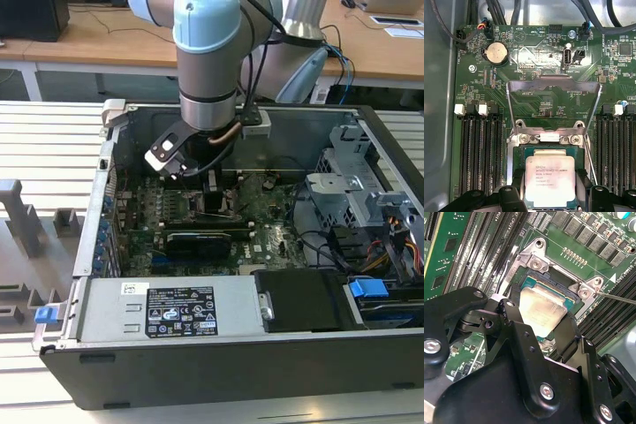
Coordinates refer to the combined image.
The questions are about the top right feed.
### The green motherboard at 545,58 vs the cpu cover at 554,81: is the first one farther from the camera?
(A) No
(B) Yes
B

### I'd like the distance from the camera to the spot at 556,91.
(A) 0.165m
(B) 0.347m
A

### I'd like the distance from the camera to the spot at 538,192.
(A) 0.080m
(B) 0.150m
B

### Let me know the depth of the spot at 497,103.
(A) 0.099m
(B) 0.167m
B

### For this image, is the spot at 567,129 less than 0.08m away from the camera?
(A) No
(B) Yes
A

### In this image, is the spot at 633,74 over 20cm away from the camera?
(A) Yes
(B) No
B

